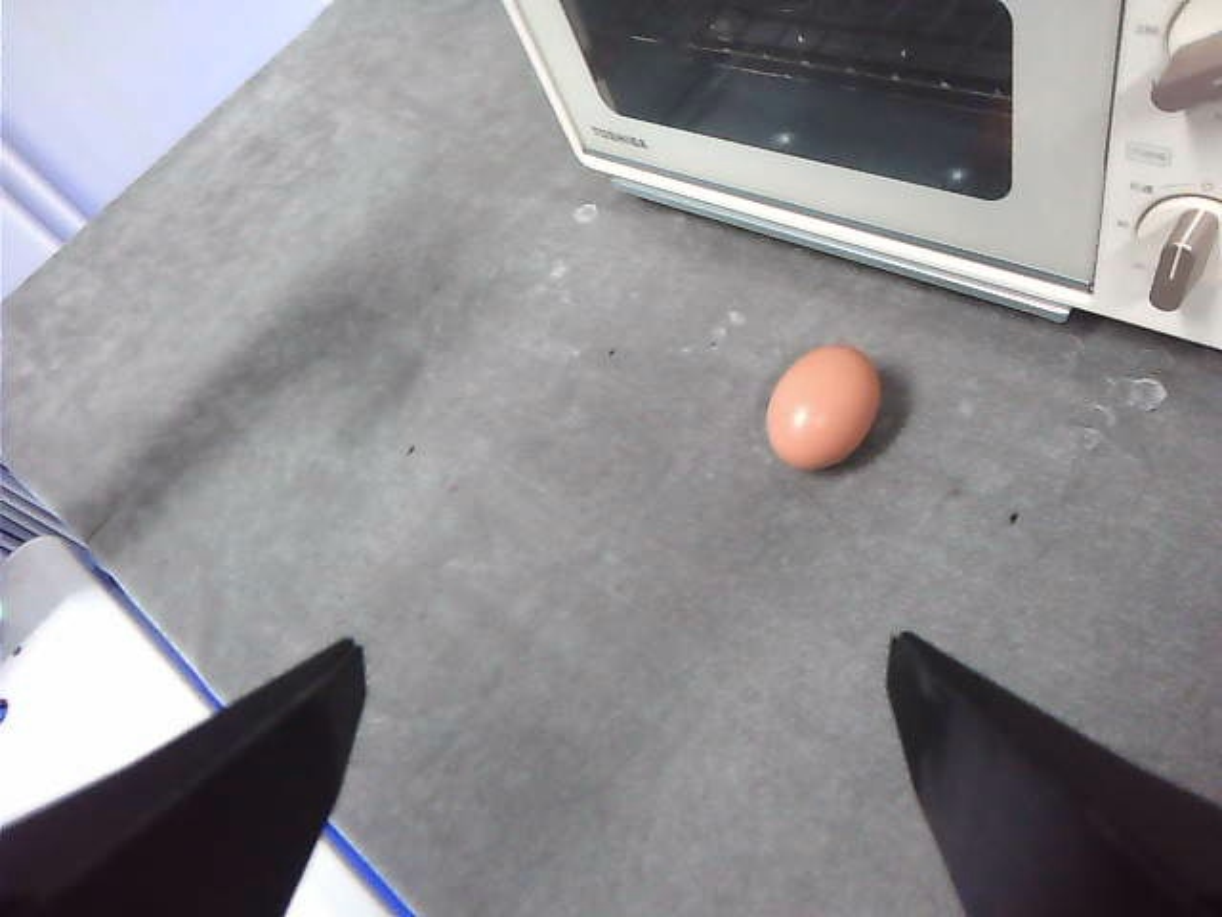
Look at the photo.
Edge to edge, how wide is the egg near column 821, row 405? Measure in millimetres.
56
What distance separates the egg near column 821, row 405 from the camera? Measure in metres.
0.356
